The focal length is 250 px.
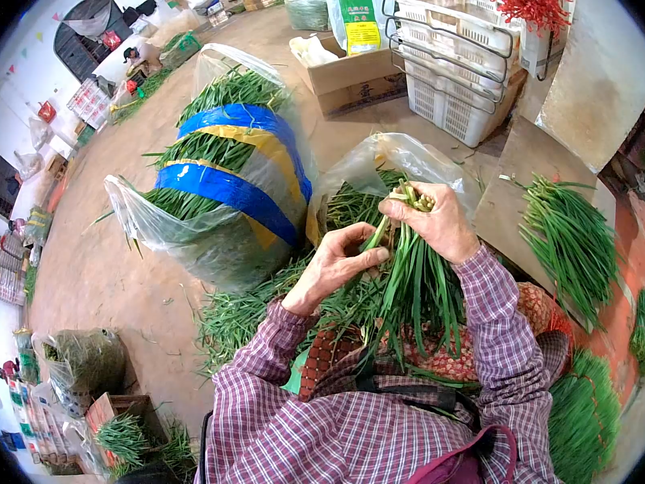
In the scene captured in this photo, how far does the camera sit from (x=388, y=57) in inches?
33.64

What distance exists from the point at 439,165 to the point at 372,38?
0.817m

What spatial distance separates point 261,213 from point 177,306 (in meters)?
0.761

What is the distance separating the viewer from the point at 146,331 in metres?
0.945

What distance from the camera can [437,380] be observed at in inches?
13.44

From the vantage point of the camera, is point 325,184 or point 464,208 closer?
point 464,208

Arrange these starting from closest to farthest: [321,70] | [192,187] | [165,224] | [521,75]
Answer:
[165,224], [192,187], [521,75], [321,70]

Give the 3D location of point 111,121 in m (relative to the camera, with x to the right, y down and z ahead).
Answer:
(-3.117, -1.774, 2.301)

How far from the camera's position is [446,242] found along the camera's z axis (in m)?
0.233

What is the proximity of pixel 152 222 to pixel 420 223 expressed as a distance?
1.443ft

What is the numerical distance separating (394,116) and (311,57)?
489 millimetres

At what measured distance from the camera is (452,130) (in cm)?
89.3

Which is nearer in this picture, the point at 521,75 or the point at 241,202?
the point at 241,202

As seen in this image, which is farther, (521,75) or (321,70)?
(321,70)

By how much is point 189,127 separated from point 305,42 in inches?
29.36

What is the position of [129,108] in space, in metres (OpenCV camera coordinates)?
(-2.730, -1.877, 2.290)

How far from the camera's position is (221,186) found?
444 millimetres

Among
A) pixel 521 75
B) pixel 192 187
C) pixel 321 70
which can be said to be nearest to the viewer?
pixel 192 187

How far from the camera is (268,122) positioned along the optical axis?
0.495 m

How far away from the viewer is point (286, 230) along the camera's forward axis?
2.181 ft

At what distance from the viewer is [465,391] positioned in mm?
342

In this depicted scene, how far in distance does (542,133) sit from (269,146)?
0.725 metres

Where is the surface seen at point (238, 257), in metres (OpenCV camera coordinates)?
(-0.200, 0.035, 0.565)
